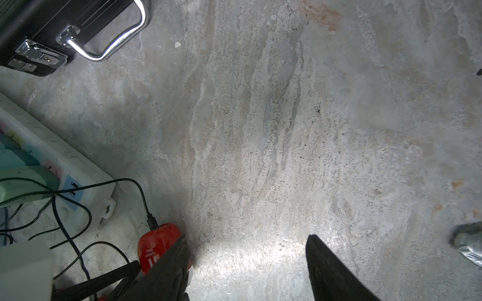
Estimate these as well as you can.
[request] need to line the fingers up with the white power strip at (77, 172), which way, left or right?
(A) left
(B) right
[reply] (A)
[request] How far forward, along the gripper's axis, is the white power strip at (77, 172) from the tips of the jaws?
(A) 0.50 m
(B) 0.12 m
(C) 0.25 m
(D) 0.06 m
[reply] (B)
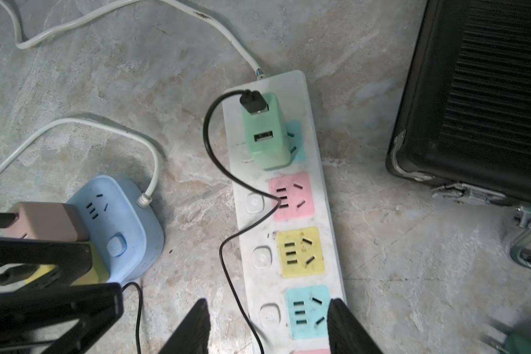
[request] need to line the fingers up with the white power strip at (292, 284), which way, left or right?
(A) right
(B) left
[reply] (A)
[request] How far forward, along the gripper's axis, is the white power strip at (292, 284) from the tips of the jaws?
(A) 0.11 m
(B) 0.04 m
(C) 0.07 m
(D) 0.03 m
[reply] (C)
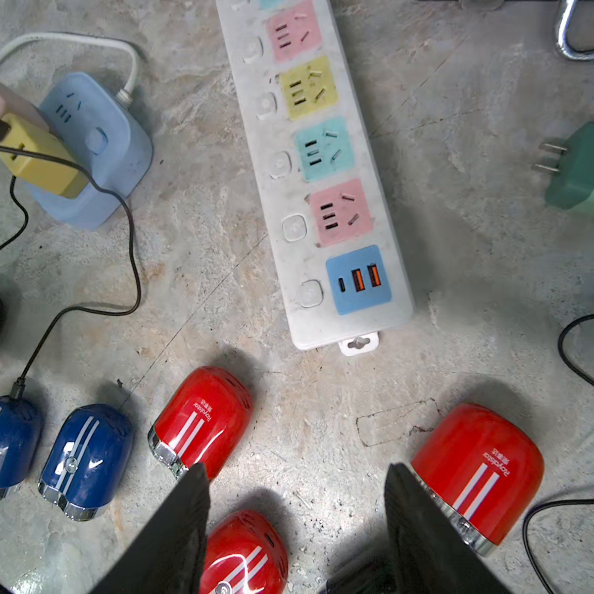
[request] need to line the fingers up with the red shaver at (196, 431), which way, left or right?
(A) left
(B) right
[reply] (A)
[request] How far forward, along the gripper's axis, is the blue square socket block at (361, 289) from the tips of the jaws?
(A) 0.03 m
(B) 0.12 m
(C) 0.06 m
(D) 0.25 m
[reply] (B)
